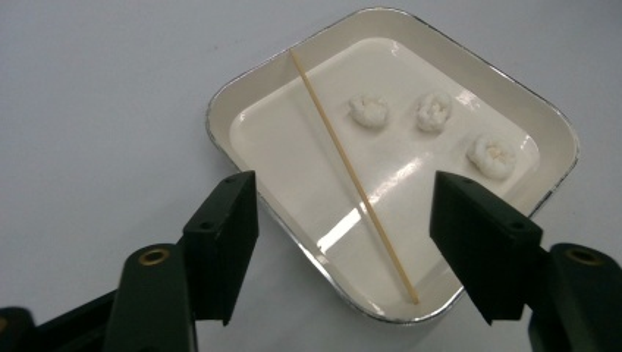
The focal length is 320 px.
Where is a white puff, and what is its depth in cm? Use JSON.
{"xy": [490, 154], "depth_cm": 16.0}
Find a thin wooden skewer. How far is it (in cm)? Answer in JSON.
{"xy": [294, 56], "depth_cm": 18.8}
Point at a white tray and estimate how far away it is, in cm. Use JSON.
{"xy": [380, 55], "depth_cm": 20.8}
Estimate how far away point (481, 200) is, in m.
0.08
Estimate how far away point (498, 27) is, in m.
0.23
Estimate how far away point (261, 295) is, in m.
0.14
